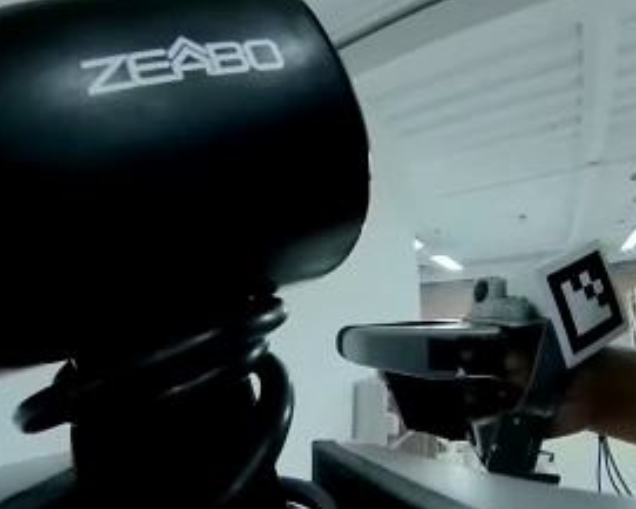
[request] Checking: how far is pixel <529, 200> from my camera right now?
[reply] approx. 3633 millimetres
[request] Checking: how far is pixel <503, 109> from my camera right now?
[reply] approx. 2184 millimetres
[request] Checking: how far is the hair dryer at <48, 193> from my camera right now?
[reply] approx. 52 millimetres
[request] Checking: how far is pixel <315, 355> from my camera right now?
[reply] approx. 1247 millimetres
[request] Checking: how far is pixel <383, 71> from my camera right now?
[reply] approx. 1823 millimetres
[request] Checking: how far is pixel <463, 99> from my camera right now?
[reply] approx. 2084 millimetres
